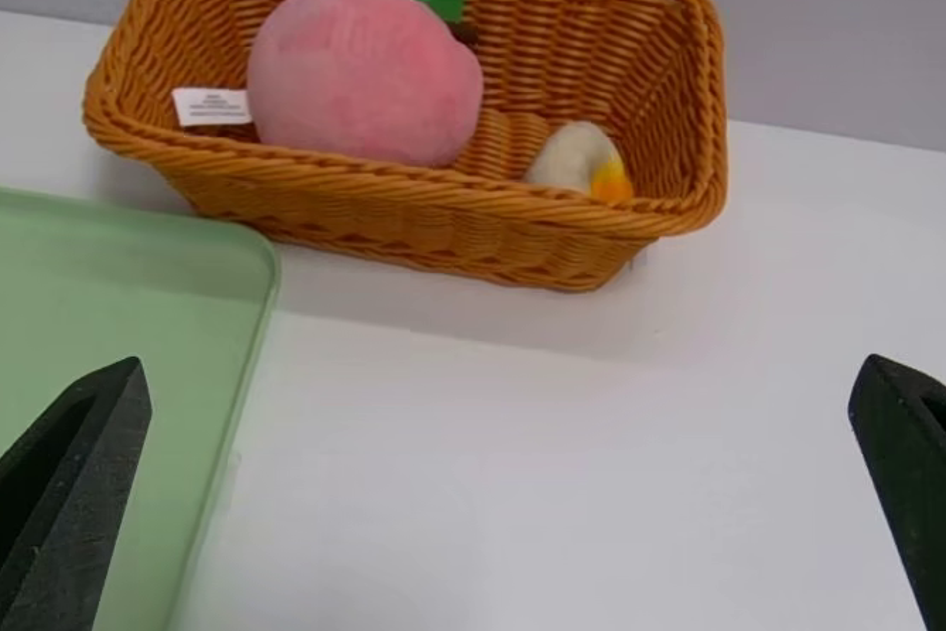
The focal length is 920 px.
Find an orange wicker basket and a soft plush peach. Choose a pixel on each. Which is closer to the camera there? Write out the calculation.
Orange wicker basket: pixel (601, 43), depth ≈ 51.8 cm
Soft plush peach: pixel (362, 75), depth ≈ 43.4 cm
Comparison: 43.4 < 51.8
Closer: soft plush peach
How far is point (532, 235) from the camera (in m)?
0.44
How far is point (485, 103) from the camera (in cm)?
54.6
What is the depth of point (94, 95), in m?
0.42
